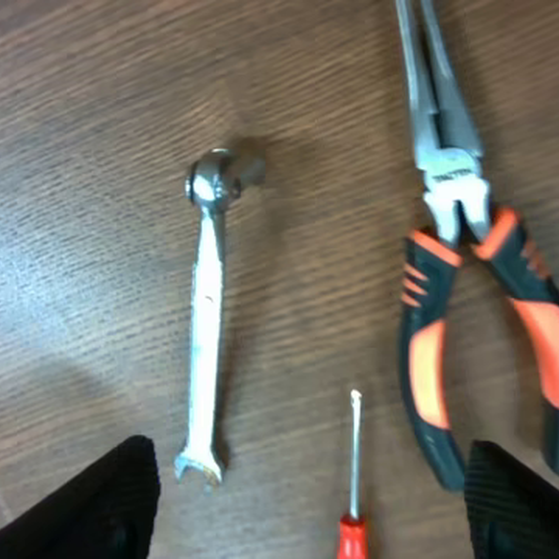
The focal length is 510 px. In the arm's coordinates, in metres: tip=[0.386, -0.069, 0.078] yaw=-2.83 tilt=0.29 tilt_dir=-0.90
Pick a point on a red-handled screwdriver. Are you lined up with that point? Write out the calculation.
Red-handled screwdriver: pixel (351, 522)
Where the gripper would land: (337, 336)
Offset right in the image ≈ 0.007 m
Offset up in the image ≈ -0.070 m
Image right, in the arm's axes = (cos(yaw), sin(yaw)) = (cos(-2.83), sin(-2.83)) = (-0.952, -0.307)
Image up, in the arm's axes = (-sin(yaw), cos(yaw)) = (0.307, -0.952)
Move = offset right × image right + offset up × image up = 0.007 × (-0.952, -0.307) + (-0.070) × (0.307, -0.952) = (-0.028, 0.064) m
Goal = tip + move = (0.386, -0.069) + (-0.028, 0.064) = (0.358, -0.005) m
Distance to move = √((-0.028)² + 0.064²) = 0.070 m
Lined up (within 0.02 m)? 0.070 ≥ 0.02, so no
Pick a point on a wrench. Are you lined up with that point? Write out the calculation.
Wrench: pixel (227, 170)
Where the gripper would land: (337, 336)
Offset right in the image ≈ -0.031 m
Offset up in the image ≈ 0.057 m
Image right, in the arm's axes = (cos(yaw), sin(yaw)) = (cos(-2.83), sin(-2.83)) = (-0.952, -0.307)
Image up, in the arm's axes = (-sin(yaw), cos(yaw)) = (0.307, -0.952)
Move = offset right × image right + offset up × image up = -0.031 × (-0.952, -0.307) + 0.057 × (0.307, -0.952) = (0.047, -0.045) m
Goal = tip + move = (0.386, -0.069) + (0.047, -0.045) = (0.433, -0.114) m
Distance to move = √(0.047² + (-0.045)²) = 0.065 m
Lined up (within 0.02 m)? 0.065 ≥ 0.02, so no
